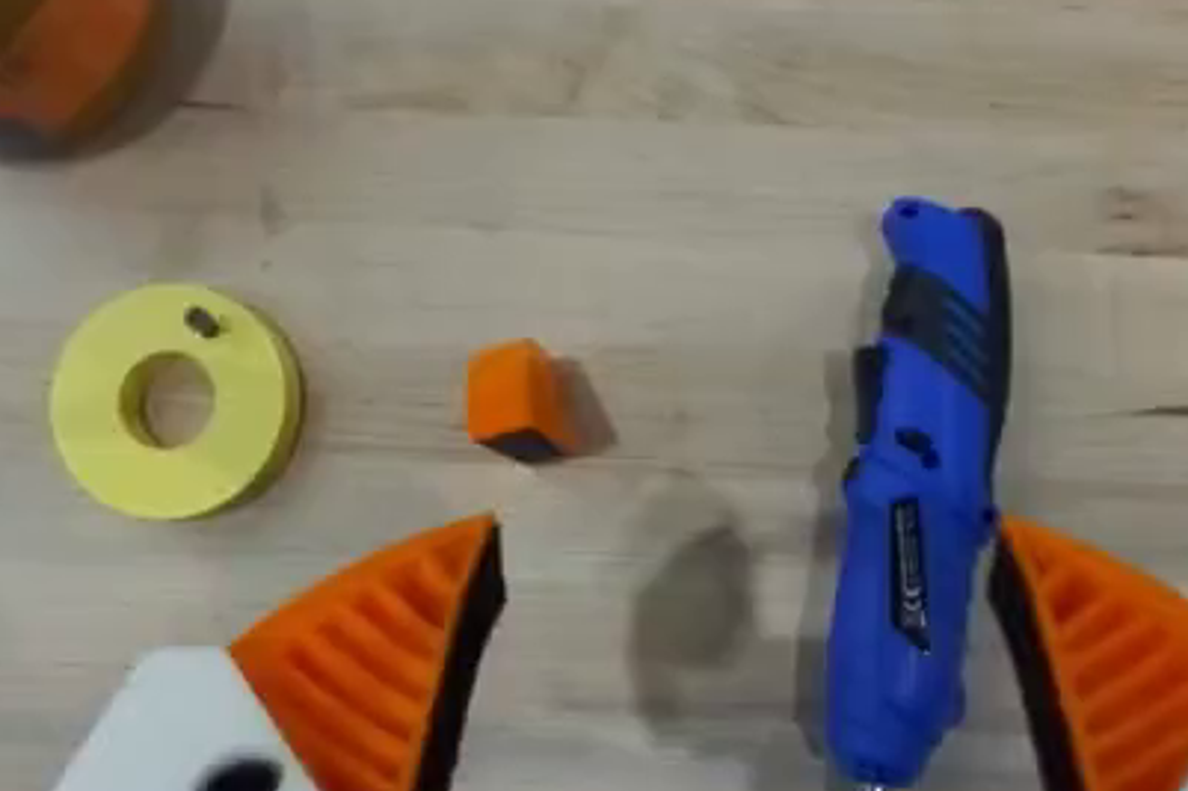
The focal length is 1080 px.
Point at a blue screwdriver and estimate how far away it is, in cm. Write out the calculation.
Location: (931, 368)
Endpoints: (893, 789), (947, 207)
Size in pixels = √((947 - 893)² + (789 - 207)²) = 584 px
Physical size ≈ 20.7 cm
Depth = focal length × physical size / size in pixels = 1080 × 20.7 / 584 = 38.3 cm
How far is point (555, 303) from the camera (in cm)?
42.6
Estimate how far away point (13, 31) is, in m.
0.356
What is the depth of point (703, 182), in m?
0.429
